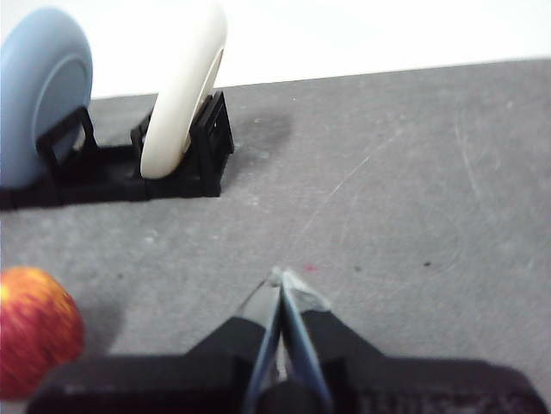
The apple sits 17.3 centimeters from the gripper's fingertips.
In its own frame, the gripper should go toward the light blue plate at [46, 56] by 22.9 centimeters left and 7.1 centimeters up.
Along where the gripper points, the separation between its tips and the light blue plate is 29.2 centimeters.
